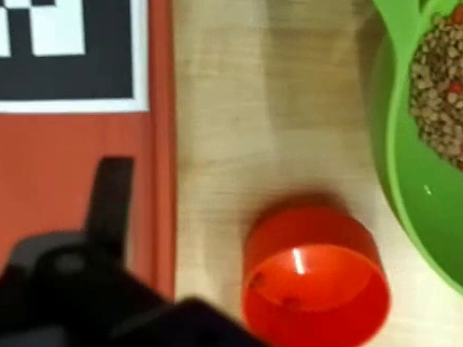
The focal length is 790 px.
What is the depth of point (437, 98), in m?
0.389
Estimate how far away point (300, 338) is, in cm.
40.7
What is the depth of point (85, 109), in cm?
31.5
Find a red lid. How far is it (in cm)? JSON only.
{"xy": [318, 297], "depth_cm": 41.9}
